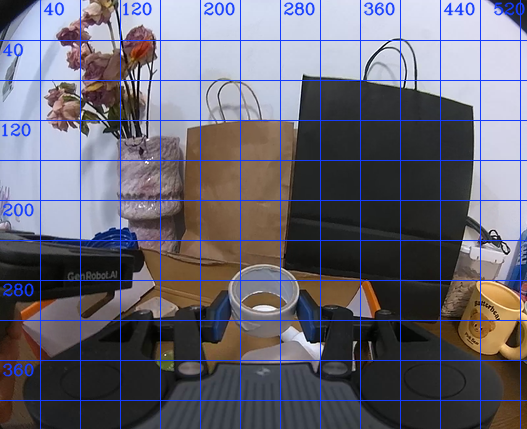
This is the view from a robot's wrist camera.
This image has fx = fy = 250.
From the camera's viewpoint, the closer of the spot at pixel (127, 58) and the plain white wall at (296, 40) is the spot at pixel (127, 58).
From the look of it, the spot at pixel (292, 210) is 334 millimetres from the camera.
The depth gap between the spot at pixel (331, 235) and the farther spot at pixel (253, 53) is 53 millimetres.
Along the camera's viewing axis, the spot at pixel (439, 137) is 245 millimetres out.
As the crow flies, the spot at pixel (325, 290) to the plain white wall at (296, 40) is 447 millimetres.
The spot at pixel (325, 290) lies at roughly 304 millimetres from the camera.
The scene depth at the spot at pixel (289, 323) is 138 millimetres.
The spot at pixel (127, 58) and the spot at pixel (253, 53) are 241 millimetres apart.
